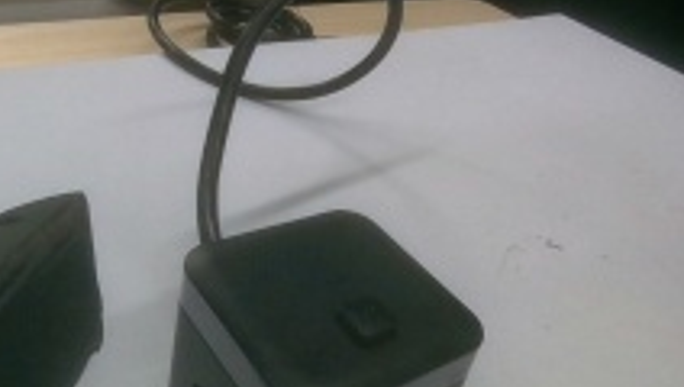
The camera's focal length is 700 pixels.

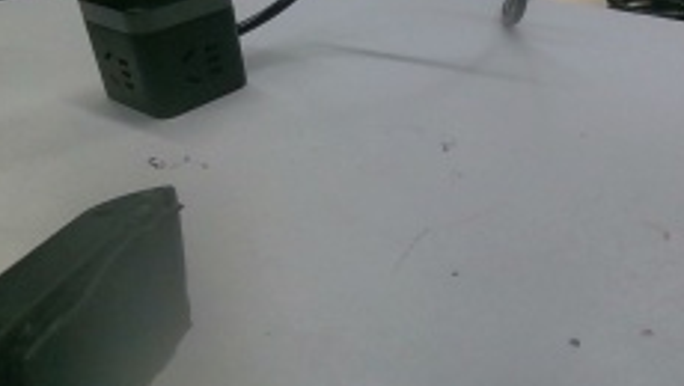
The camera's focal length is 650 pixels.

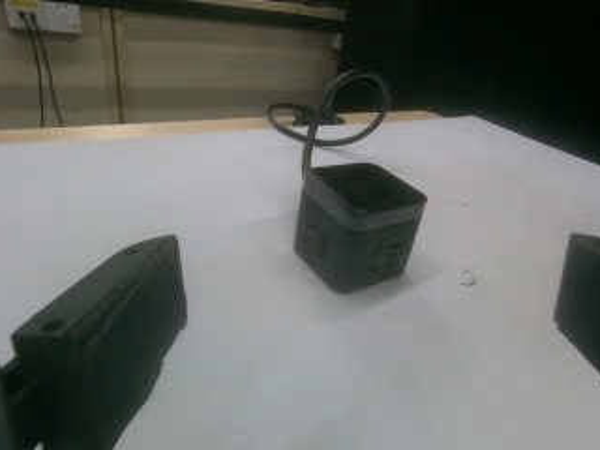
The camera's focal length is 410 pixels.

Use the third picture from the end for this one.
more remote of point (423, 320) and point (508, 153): point (508, 153)
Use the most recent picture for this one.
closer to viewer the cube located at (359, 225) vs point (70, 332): point (70, 332)
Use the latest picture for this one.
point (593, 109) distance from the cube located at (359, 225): 75.1 centimeters
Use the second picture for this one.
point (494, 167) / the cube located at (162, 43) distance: 17.0 centimeters
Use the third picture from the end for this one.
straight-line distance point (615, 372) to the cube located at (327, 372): 14.9 centimeters
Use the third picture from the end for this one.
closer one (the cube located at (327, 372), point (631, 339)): the cube located at (327, 372)
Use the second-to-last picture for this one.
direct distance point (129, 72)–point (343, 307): 19.0 centimeters
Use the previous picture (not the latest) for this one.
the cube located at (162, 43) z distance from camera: 31.9 centimeters
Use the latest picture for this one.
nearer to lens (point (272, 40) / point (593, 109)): point (593, 109)
